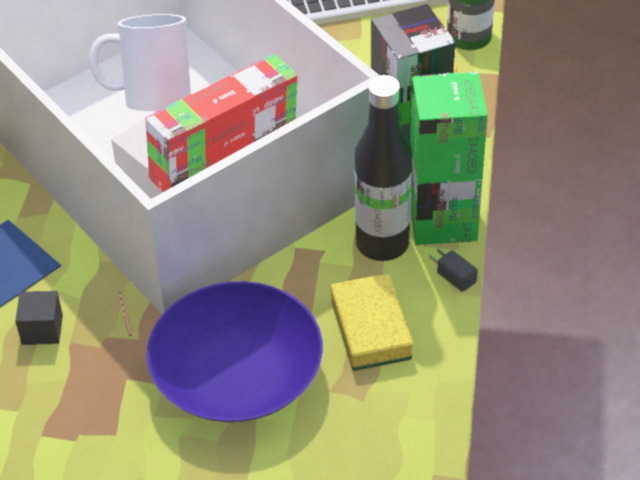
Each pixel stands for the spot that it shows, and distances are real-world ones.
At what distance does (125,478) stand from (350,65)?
50.0 cm

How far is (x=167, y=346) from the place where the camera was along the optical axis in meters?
1.556

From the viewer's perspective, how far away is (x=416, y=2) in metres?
1.938

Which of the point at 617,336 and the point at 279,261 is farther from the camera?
the point at 617,336

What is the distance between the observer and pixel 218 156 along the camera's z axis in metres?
1.617

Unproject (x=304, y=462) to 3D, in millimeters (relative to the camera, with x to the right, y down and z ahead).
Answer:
(-15, 219, 1484)

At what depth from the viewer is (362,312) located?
157.3 centimetres

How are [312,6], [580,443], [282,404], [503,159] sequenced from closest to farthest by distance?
[282,404] → [312,6] → [580,443] → [503,159]

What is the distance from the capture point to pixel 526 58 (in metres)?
2.916

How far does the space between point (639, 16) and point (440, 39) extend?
1.505 m

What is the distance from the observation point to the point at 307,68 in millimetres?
1714

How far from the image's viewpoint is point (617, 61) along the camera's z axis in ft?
9.526

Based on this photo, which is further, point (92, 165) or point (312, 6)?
point (312, 6)

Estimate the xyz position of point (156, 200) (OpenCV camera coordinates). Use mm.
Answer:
(-162, -39, 1492)

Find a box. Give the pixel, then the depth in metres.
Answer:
[219,121], 1.579 metres

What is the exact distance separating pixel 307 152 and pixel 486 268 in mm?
1017

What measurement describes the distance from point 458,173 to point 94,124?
0.476 metres

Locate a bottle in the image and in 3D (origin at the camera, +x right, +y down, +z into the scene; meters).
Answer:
[383, 177], at (0.066, -0.065, 1.561)

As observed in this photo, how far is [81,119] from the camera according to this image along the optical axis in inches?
71.57
